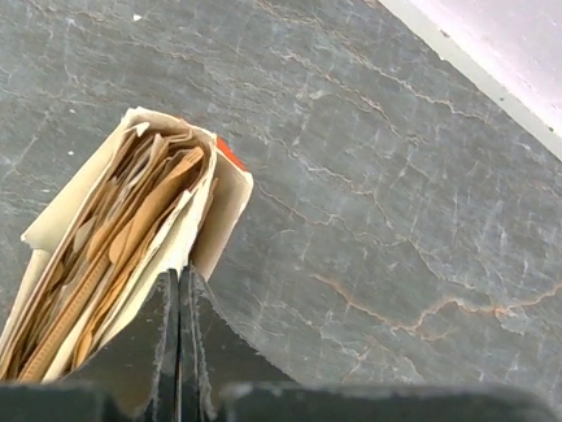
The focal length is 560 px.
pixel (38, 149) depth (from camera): 316mm.
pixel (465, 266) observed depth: 405mm.
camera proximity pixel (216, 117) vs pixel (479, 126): Pixel (216, 117).
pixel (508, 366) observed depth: 407mm.
